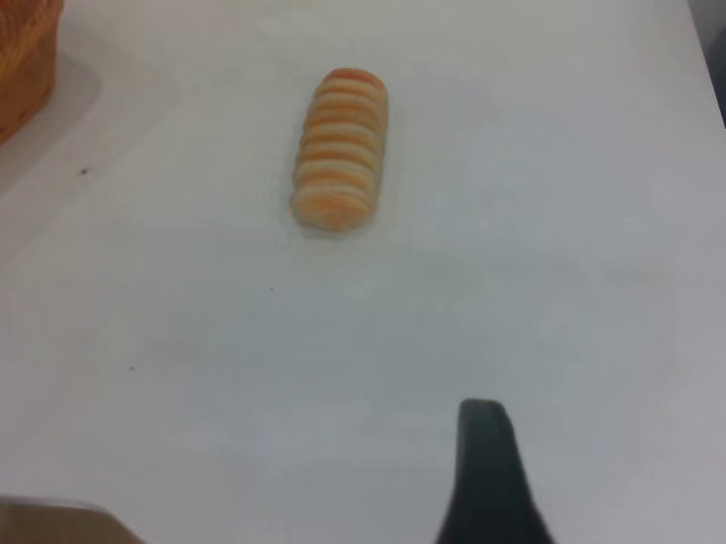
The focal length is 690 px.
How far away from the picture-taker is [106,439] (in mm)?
423

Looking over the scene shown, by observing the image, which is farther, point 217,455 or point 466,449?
point 217,455

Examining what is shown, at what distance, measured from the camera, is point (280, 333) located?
18.25 inches

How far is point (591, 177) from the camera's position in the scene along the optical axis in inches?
21.40

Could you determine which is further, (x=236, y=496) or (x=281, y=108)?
(x=281, y=108)

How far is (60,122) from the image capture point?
55.5 centimetres

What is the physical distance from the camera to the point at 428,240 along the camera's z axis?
0.507 meters

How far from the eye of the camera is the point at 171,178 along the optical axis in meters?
0.530

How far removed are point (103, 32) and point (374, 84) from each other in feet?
0.841

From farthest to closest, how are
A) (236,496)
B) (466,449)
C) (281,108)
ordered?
1. (281,108)
2. (236,496)
3. (466,449)

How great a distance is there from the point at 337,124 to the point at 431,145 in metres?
0.089

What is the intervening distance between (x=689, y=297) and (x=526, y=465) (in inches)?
6.97

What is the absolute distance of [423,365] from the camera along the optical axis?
17.94 inches

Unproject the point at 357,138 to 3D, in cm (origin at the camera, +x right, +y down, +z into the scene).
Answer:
(0.1, -10.2, 50.4)

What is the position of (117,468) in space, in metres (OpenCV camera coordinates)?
(-0.143, 0.114, 0.414)

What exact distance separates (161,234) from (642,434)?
0.352m

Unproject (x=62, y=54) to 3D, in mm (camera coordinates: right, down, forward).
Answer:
(-251, -191, 594)

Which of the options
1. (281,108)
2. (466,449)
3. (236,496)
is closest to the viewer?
(466,449)

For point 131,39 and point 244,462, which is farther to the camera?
point 131,39

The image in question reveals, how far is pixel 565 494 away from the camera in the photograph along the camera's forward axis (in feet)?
1.362

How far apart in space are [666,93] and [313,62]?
0.303m

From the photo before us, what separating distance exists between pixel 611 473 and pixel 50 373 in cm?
35.6

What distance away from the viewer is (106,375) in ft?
1.458
